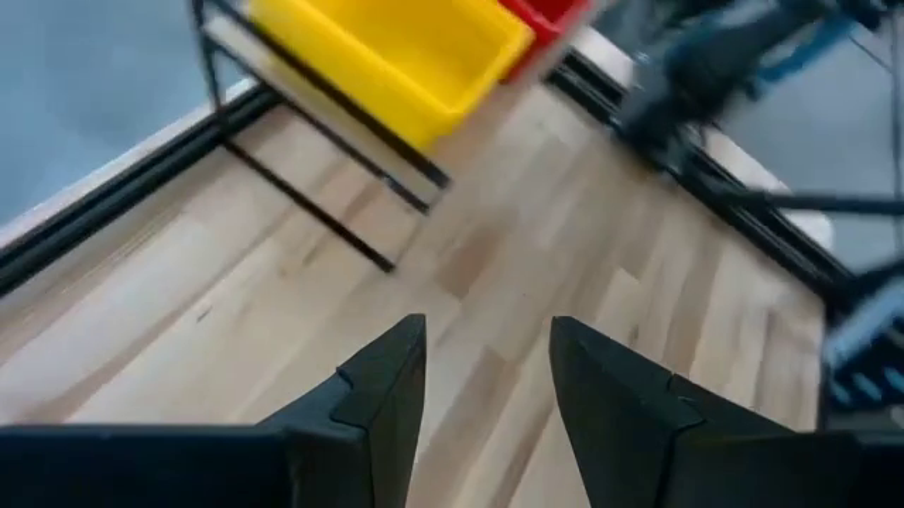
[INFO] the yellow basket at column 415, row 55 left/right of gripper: Left
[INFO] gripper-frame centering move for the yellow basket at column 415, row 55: Left by 0.043 metres, then up by 0.083 metres
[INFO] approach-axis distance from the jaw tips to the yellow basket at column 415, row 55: 0.304 metres
